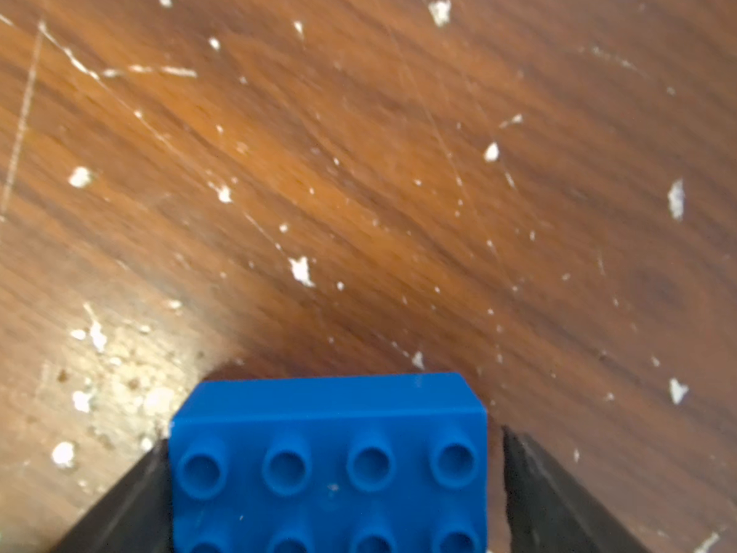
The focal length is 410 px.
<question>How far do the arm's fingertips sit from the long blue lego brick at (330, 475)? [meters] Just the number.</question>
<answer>0.017</answer>
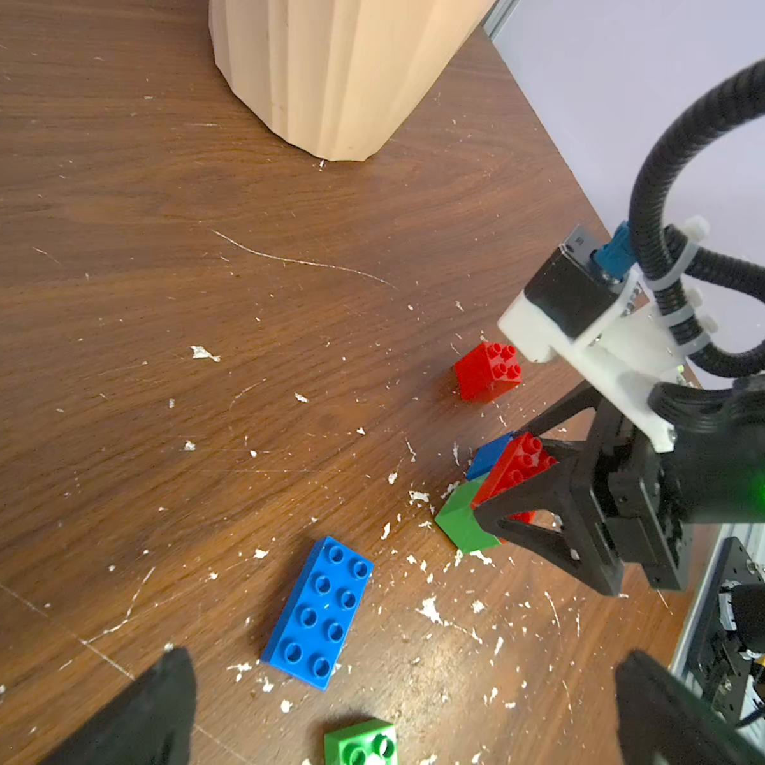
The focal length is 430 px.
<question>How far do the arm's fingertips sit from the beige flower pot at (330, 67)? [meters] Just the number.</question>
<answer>0.324</answer>
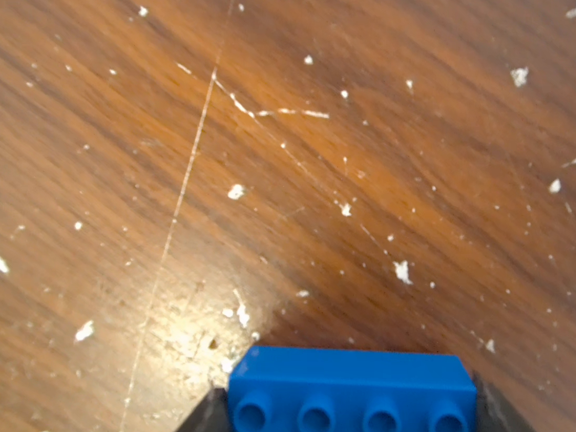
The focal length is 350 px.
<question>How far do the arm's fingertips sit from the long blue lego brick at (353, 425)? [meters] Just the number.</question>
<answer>0.008</answer>
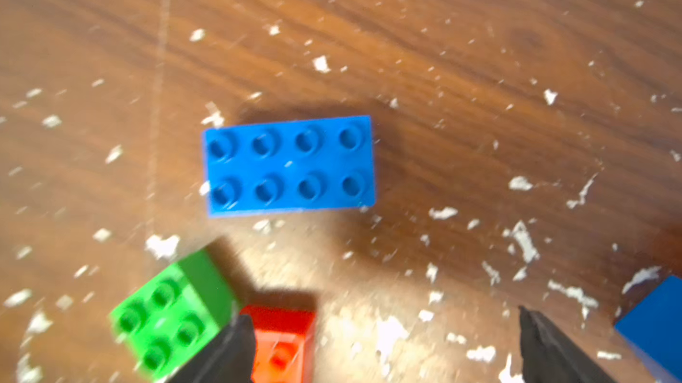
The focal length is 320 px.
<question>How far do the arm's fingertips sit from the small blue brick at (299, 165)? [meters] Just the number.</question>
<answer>0.059</answer>
